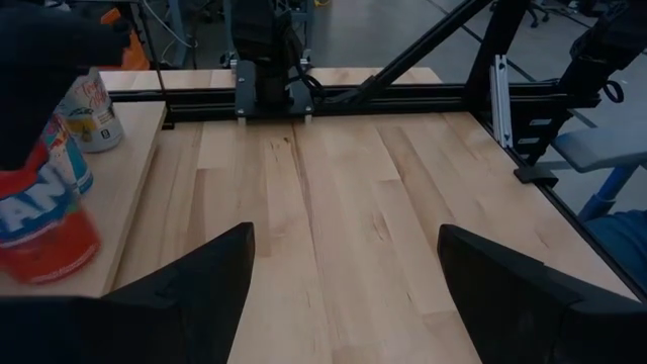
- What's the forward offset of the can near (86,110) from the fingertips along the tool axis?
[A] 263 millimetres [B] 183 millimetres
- A
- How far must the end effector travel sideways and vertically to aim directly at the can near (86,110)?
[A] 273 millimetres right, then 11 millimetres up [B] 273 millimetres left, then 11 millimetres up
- B
